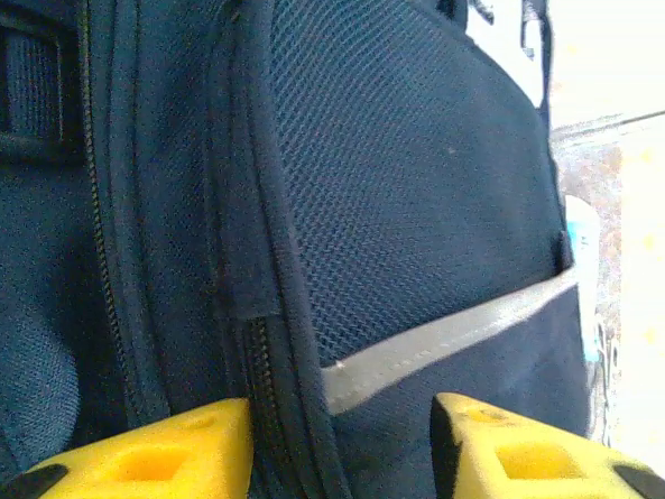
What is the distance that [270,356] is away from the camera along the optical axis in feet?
0.271

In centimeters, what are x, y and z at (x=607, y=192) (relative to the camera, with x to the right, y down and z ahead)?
(38.1, -7.9, 60.3)

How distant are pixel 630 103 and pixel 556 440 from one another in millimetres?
803

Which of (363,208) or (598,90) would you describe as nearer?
(363,208)

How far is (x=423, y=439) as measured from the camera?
0.348 feet

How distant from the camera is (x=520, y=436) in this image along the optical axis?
70 millimetres

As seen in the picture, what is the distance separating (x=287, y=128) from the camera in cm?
8.9

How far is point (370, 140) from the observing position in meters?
0.109

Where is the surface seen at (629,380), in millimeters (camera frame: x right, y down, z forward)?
(433, 191, 629)

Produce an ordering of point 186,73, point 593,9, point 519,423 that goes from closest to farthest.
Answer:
point 519,423 → point 186,73 → point 593,9

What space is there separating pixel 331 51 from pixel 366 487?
3.78 inches

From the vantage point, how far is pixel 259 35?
85 mm

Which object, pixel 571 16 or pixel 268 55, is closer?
pixel 268 55

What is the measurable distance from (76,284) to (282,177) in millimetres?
59

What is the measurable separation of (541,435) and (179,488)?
56 mm

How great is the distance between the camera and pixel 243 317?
0.085 meters

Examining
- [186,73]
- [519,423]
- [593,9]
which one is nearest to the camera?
[519,423]

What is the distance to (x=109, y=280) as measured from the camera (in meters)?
0.095

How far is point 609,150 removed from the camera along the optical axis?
0.623m

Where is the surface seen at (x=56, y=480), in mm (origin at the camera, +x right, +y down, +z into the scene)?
(-39, 33, 62)

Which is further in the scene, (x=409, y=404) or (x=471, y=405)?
(x=409, y=404)

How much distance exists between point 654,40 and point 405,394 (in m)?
0.682

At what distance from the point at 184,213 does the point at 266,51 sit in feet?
0.123
